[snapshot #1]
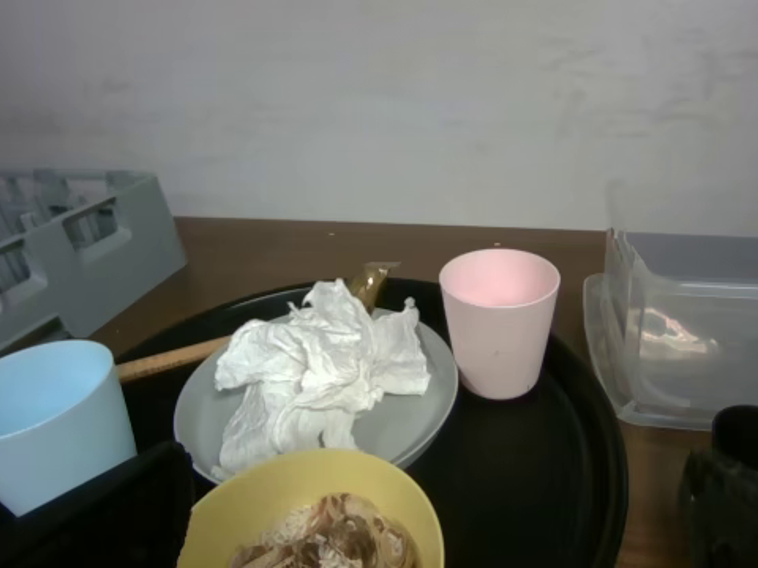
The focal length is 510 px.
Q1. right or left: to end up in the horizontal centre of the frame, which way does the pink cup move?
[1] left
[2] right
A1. [1]

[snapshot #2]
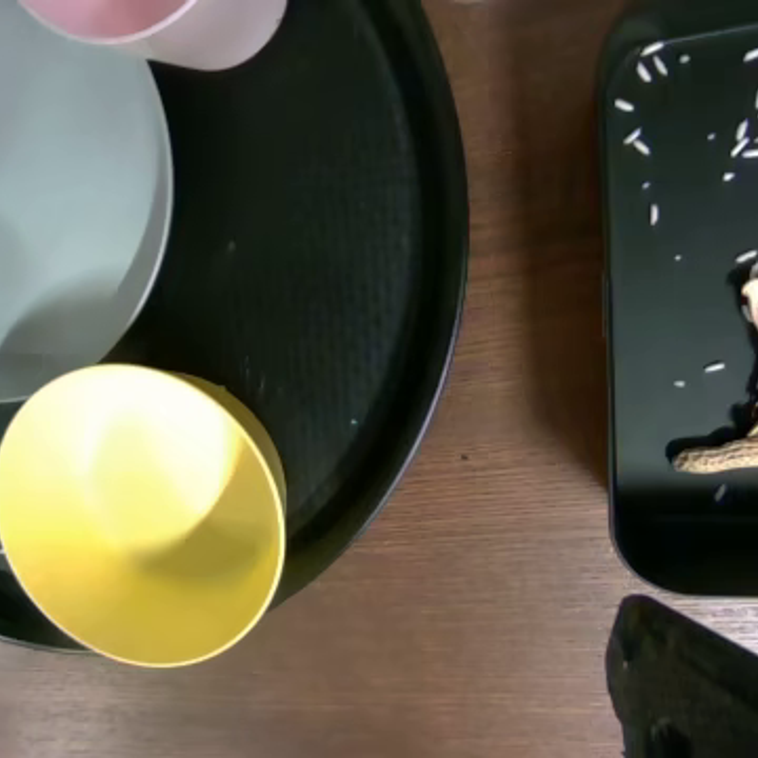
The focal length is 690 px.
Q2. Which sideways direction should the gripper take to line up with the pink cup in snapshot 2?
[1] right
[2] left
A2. [2]

